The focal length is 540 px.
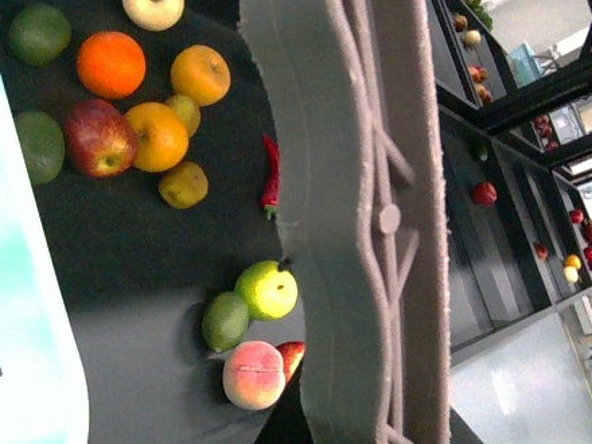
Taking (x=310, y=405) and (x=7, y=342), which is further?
(x=7, y=342)

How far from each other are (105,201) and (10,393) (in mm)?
391

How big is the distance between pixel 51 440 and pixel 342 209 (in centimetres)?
21.8

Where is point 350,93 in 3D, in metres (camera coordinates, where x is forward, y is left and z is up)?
(0.062, -0.006, 0.015)

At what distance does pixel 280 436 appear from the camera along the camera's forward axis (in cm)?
7.3

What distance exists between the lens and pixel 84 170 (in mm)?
574

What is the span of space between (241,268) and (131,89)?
0.872 ft

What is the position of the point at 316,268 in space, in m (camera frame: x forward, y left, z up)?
(0.065, -0.003, -0.006)

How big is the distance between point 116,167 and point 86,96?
0.122m

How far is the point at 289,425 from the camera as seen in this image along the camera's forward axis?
0.245 feet

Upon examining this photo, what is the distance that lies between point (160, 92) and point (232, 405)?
0.422 m

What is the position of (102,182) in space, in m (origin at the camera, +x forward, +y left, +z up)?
(0.613, 0.218, 0.044)

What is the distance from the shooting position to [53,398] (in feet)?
0.761

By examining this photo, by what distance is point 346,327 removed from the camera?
63mm

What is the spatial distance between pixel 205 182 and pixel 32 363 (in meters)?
0.470

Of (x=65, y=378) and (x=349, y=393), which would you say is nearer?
(x=349, y=393)

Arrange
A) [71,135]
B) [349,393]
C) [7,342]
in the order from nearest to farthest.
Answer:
1. [349,393]
2. [7,342]
3. [71,135]

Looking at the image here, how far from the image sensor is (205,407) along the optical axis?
0.607 m

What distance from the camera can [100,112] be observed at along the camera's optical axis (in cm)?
56.9

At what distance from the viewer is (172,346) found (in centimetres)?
60.6

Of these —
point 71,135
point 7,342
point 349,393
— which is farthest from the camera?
point 71,135

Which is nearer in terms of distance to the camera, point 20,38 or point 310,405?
point 310,405

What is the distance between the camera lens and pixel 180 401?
0.587 meters
